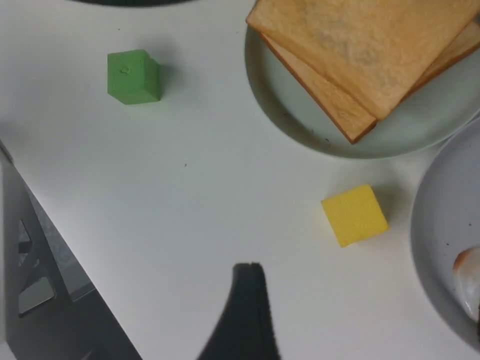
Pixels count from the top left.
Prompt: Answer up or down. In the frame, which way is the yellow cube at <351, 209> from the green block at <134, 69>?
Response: down

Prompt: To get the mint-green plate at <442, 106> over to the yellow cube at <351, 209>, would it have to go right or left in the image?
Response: left

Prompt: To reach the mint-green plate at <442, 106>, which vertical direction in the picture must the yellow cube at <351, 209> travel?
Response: up

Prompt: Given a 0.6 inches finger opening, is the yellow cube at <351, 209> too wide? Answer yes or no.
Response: yes

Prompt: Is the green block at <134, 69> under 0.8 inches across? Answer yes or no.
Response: no

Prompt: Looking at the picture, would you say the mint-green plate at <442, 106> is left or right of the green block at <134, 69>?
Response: right

